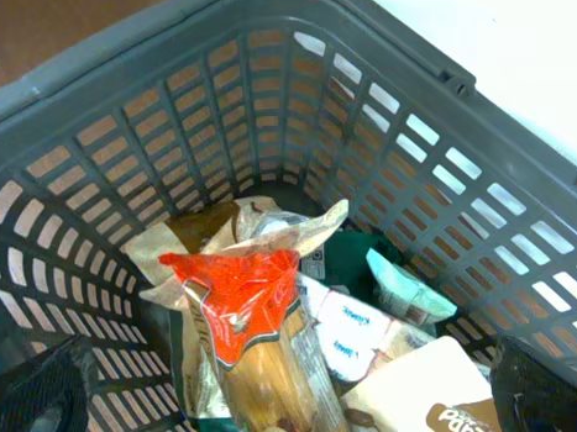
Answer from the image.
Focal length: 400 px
Looking at the gripper, is the red spaghetti packet at pixel (242, 288) off to its left or its right? left
What is the forward (approach-axis) distance from the jaw tips to the red spaghetti packet at pixel (242, 288) (inches)? Just the number. 4.7
